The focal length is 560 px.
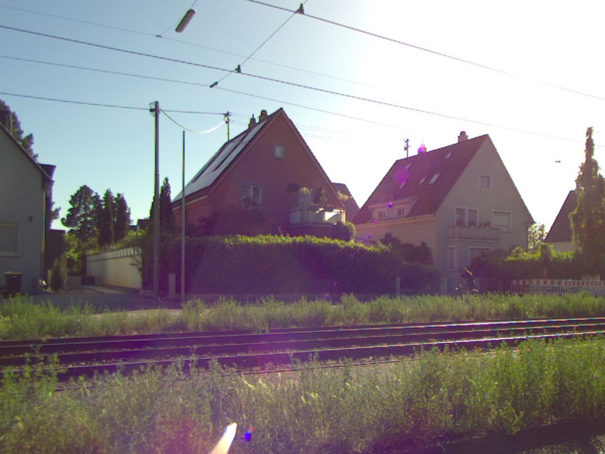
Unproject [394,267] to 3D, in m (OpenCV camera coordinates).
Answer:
(5.73, 2.41, 34.16)

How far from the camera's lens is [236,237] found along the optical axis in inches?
1003

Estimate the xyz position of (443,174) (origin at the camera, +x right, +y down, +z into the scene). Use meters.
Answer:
(10.22, -3.61, 39.86)

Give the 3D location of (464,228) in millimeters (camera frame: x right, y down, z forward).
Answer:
(11078, 48, 37521)

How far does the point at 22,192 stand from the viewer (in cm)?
2711

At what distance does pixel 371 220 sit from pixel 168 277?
23485 mm

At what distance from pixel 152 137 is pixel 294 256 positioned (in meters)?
7.92

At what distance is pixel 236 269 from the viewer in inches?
990

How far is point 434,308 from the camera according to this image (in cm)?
1641

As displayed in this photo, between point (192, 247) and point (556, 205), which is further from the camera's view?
point (556, 205)

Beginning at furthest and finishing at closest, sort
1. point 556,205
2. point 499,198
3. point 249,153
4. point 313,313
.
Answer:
point 556,205 → point 499,198 → point 249,153 → point 313,313

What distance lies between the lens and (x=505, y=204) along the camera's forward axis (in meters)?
41.1

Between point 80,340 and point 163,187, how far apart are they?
2426cm

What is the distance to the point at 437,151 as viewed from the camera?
143 feet

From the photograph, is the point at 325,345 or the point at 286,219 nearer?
the point at 325,345

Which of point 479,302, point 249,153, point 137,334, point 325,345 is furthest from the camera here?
point 249,153

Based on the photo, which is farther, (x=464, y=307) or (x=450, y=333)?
(x=464, y=307)

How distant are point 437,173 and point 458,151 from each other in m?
2.19

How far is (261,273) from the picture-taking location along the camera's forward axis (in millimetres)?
25793

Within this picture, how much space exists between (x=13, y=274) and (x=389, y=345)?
64.5 feet

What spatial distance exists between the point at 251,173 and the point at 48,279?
11893 mm

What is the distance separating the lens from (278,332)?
12479 millimetres

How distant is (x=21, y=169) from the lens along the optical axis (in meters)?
27.2
